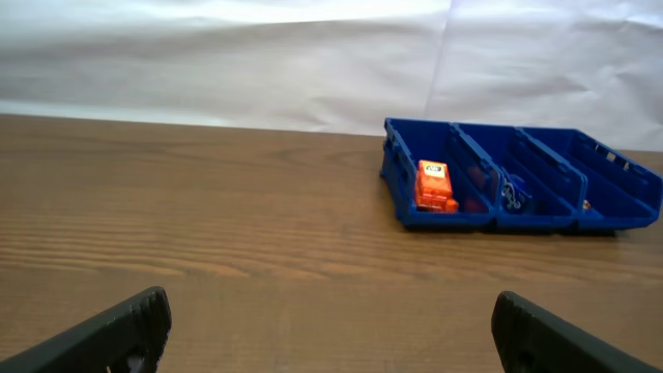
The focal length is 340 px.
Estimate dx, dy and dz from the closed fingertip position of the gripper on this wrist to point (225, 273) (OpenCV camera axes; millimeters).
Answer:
(-95, 46, 224)

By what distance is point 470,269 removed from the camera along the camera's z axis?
349 mm

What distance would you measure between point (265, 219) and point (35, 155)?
1.186 feet

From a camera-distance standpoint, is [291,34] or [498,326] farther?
[291,34]

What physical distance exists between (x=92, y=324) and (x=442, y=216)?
34.9 centimetres

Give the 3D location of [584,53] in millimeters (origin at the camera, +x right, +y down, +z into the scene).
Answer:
(437, -225, 557)

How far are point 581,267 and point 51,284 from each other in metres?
0.530

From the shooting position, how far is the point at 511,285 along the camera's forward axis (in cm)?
33.5

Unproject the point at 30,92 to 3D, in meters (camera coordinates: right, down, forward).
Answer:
(-0.499, -0.161, 0.565)

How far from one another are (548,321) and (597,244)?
43.8cm

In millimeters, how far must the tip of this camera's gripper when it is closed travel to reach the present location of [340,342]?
195

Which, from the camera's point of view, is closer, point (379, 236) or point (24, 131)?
point (379, 236)

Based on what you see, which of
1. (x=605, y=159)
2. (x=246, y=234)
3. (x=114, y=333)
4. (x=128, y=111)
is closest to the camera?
(x=114, y=333)

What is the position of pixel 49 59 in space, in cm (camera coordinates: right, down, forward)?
(-44.5, -20.7, 53.9)

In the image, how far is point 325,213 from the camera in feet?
1.353

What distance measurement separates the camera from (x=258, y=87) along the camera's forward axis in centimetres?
57.2

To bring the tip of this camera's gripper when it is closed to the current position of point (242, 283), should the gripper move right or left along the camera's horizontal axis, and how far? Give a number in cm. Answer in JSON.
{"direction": "left", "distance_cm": 7.6}

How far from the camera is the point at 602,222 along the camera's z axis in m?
0.389

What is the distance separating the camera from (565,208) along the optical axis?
38.5cm

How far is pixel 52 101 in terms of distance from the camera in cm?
57.4

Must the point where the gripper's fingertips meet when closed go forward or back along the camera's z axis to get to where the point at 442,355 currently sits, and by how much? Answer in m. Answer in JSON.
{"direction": "forward", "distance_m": 0.169}

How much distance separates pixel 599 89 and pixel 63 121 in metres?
0.941

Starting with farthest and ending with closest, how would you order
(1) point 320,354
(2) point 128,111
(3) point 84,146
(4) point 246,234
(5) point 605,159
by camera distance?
(2) point 128,111
(3) point 84,146
(5) point 605,159
(4) point 246,234
(1) point 320,354

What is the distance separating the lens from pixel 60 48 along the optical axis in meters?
0.531

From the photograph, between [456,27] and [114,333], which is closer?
[114,333]

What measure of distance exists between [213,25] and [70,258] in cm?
38.5

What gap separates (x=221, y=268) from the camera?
324 millimetres
